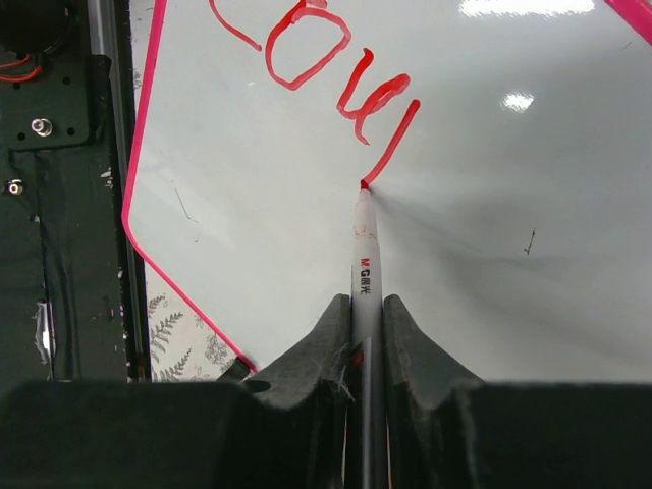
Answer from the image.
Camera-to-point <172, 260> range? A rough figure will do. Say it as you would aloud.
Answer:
Thirty-one centimetres
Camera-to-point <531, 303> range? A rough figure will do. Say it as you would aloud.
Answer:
Sixteen centimetres
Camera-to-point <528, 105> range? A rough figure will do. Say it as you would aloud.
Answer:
Thirteen centimetres
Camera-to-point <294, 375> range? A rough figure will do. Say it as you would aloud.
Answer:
Eight centimetres
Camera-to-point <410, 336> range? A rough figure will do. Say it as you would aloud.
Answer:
Ten centimetres
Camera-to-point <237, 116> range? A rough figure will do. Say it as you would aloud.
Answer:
Twenty-one centimetres
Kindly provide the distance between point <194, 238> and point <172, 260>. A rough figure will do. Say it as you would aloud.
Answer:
Four centimetres
